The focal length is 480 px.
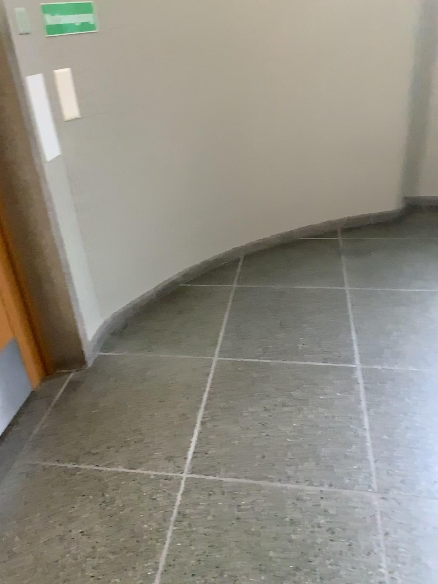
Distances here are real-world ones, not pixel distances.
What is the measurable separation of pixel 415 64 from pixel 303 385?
103 inches

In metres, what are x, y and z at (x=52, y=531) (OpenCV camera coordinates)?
(-0.55, 0.82, 1.61)

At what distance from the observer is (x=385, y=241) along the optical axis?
342 centimetres

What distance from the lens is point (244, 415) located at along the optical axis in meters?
2.03

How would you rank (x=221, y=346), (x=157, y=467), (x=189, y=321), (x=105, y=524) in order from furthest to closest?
(x=189, y=321) > (x=221, y=346) > (x=157, y=467) > (x=105, y=524)

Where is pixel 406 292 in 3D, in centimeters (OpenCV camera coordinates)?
(109, 4, 281)

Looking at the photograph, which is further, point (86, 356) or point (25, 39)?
point (86, 356)

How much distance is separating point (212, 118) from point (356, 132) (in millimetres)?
1117

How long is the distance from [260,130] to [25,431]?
2.19 meters

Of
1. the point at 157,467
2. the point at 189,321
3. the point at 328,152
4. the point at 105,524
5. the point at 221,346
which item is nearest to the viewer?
the point at 105,524

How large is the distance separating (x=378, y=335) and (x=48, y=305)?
5.31 ft

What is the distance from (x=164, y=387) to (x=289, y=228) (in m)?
1.75

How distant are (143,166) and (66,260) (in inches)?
29.9

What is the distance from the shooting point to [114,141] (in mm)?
2412

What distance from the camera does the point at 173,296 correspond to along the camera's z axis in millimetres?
2920

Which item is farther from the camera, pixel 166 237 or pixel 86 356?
pixel 166 237

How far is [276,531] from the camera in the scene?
1560 millimetres

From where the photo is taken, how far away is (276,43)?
113 inches

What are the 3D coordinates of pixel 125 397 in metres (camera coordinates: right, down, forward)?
(-0.42, 0.50, 2.18)

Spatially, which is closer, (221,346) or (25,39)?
(25,39)

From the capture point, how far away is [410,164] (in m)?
3.78

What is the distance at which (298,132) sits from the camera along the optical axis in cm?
321

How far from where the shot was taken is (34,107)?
1913mm
